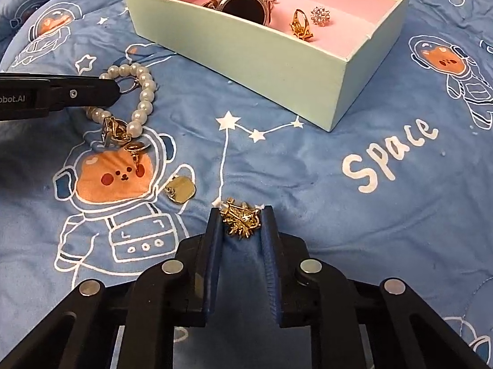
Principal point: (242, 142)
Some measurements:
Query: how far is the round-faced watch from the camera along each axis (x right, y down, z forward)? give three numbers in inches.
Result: 0.1, -4.0, 7.3
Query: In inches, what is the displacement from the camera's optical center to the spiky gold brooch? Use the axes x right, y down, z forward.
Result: 0.0, 1.3, 4.7
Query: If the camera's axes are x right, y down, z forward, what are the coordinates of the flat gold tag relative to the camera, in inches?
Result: -1.2, 0.9, 5.2
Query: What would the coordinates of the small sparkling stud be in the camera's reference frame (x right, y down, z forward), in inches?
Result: 2.6, -4.4, 8.3
